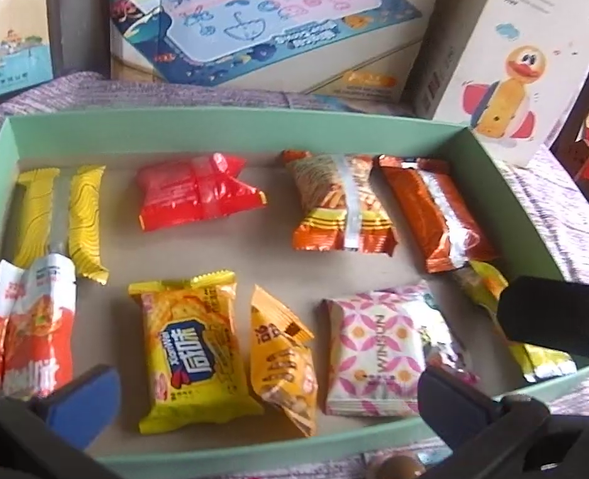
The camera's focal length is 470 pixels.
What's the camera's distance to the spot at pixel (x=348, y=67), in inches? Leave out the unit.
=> 18.0
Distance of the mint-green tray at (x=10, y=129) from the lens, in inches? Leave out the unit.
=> 11.1
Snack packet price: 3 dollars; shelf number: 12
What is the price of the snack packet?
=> 3 dollars
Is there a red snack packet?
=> Yes, there is.
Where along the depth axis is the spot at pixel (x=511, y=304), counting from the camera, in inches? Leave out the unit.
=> 4.9
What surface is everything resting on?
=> A patterned purple-grey cloth
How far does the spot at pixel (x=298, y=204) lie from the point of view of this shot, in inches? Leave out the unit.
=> 13.9
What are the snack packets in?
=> A green box
